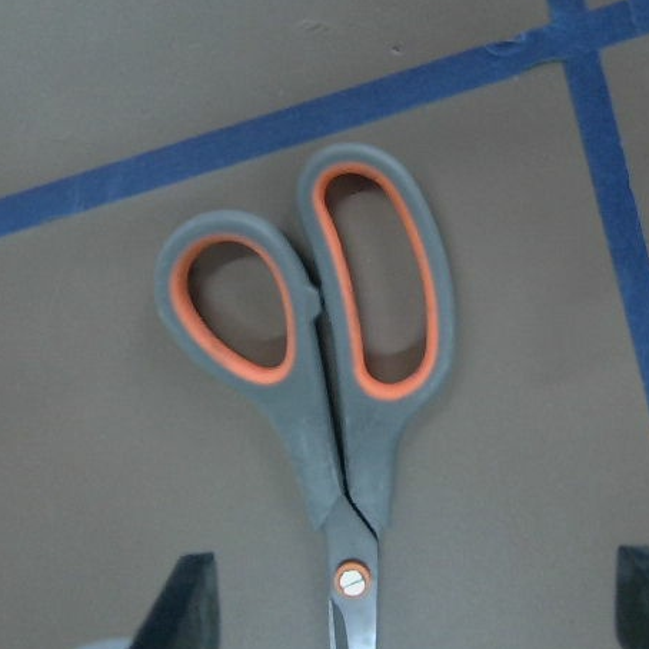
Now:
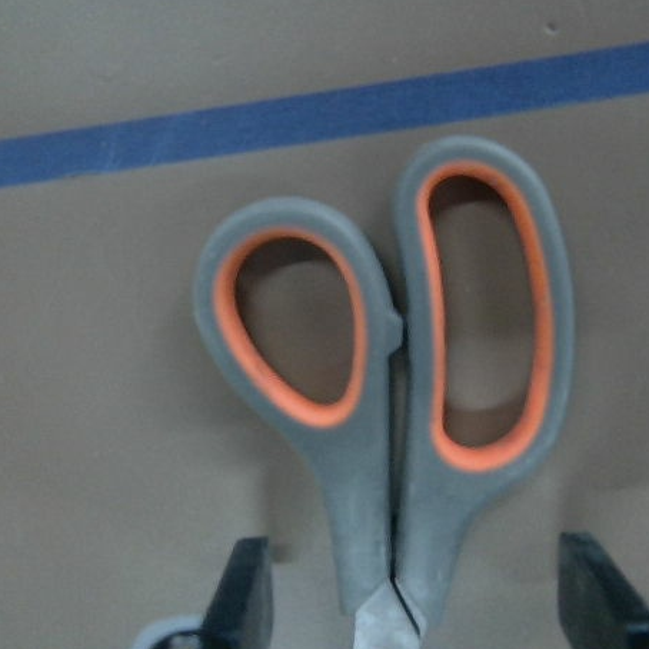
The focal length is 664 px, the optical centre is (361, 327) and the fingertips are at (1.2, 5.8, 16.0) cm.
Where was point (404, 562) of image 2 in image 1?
[352, 479]
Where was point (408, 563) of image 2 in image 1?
[355, 480]
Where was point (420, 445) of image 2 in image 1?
[348, 385]
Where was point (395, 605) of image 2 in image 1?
[352, 515]
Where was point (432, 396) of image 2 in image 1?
[351, 346]
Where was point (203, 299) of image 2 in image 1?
[163, 299]
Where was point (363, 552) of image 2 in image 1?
[319, 477]
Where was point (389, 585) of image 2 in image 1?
[345, 499]
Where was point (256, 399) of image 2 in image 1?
[217, 370]
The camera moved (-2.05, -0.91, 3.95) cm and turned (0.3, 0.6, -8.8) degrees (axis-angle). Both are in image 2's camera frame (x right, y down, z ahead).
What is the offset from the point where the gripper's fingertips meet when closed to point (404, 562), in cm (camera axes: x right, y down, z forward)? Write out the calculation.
In image 1: (352, 479)
Lens distortion: small
With the camera's turn undone = (352, 479) rotated by (-0.3, -0.6, 8.8) degrees = (322, 479)
Disparity in y = 479 - 562 = -83 px
Pixels from centre = 479 - 327 = 152 px
Depth = (focal length × move down - pixels from centre × move ahead) / disparity = (664 × (-0.91) - 152 × 3.95) / (-83) = (-604.24 - 600.4) / (-83) = -1204.64 / (-83) = 14.5 cm
Right of the camera = (x - centre x) × depth / focal length = (404 - 361) × 14.5 / 664 = 0.9 cm
Down from the camera = (y - centre y) × depth / focal length = (562 - 327) × 14.5 / 664 = 5.1 cm
From the fingertips = (right, down, depth) - fingertips = (0.9, 5.1, 14.5) - (1.2, 5.8, 16.0) = (-0.3, -0.7, -1.5) cm
If I closed now, would that point be between the fingertips? yes
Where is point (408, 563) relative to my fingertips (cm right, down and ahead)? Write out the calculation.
In image 1: (355, 480)
Lens distortion: small
With the camera's turn undone = (355, 480) rotated by (-0.3, -0.6, 8.8) degrees = (324, 480)
Disparity in x = 324 - 408 = -84 px
Pixels from centre = 324 - 361 = -37 px
Depth = (focal length × move right - pixels from centre × move ahead) / disparity = (664 × (-2.05) - (-37) × 3.95) / (-84) = (-1361.2 - (-146.15)) / (-84) = -1215.05 / (-84) = 14.5 cm
Right of the camera = (x - centre x) × depth / focal length = (408 - 361) × 14.5 / 664 = 1.0 cm
Down from the camera = (y - centre y) × depth / focal length = (563 - 327) × 14.5 / 664 = 5.2 cm
From the fingertips = (right, down, depth) - fingertips = (1.0, 5.2, 14.5) - (1.2, 5.8, 16.0) = (-0.2, -0.6, -1.5) cm
If I closed now, would that point be between the fingertips? yes
